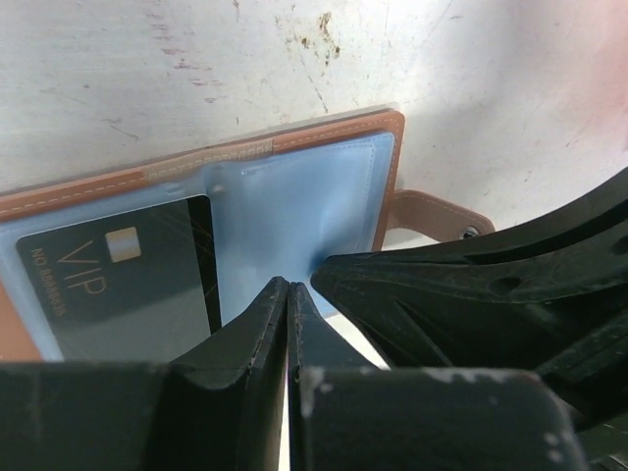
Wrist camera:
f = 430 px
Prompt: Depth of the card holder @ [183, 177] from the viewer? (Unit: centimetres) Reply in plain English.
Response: Measured from the camera, the card holder @ [183, 177] is 13.3 cm away.

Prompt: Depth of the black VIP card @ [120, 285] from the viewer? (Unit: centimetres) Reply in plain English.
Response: Measured from the camera, the black VIP card @ [120, 285] is 13.3 cm away.

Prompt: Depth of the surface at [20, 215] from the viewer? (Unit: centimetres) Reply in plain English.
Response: Measured from the camera, the surface at [20, 215] is 11.3 cm away.

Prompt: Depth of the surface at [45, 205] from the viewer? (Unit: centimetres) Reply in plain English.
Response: Measured from the camera, the surface at [45, 205] is 11.5 cm away.

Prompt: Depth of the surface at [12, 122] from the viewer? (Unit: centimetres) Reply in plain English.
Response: Measured from the camera, the surface at [12, 122] is 10.4 cm away.

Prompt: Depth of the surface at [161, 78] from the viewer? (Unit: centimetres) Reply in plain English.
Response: Measured from the camera, the surface at [161, 78] is 11.7 cm away.

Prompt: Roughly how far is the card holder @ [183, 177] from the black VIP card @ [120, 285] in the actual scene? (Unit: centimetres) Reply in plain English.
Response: The card holder @ [183, 177] and the black VIP card @ [120, 285] are 4.0 cm apart.

